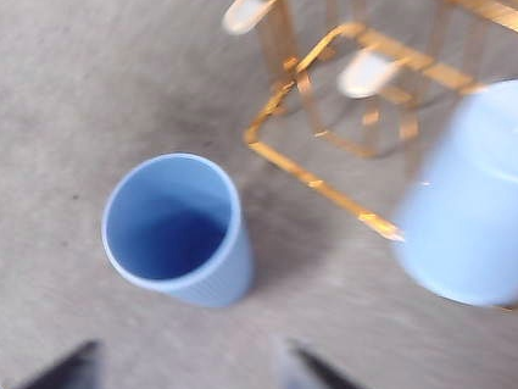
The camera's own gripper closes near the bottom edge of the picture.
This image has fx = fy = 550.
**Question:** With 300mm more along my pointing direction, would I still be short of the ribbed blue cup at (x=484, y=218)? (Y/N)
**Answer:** N

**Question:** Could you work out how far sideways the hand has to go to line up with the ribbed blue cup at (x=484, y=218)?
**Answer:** right 0.129m

